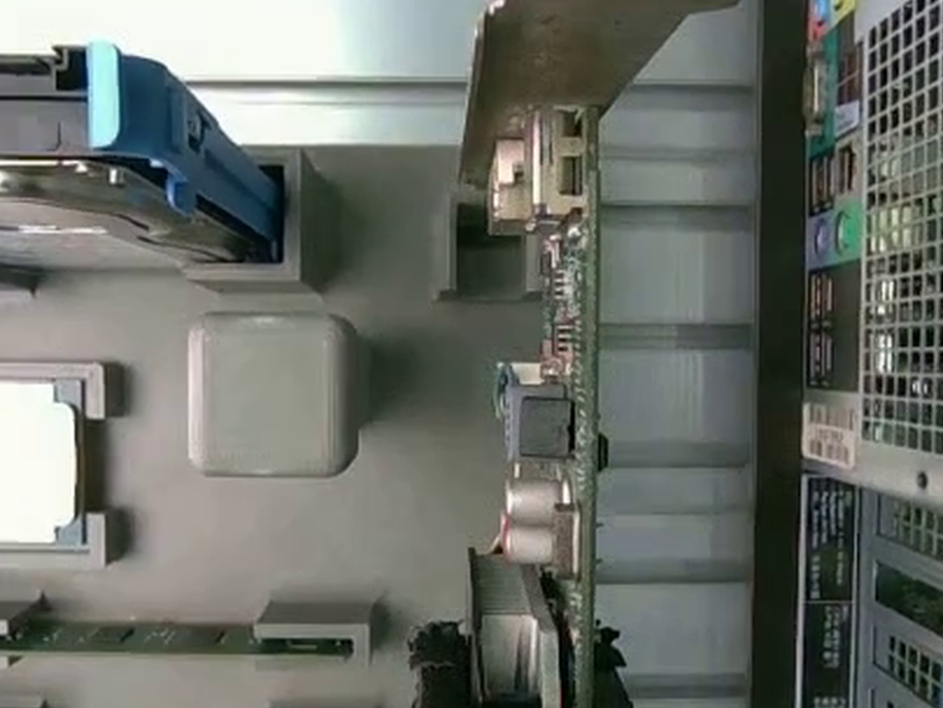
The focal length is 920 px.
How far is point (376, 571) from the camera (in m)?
0.30
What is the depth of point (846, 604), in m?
0.29
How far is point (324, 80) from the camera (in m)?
0.30
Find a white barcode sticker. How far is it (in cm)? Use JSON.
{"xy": [830, 429], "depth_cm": 27.1}
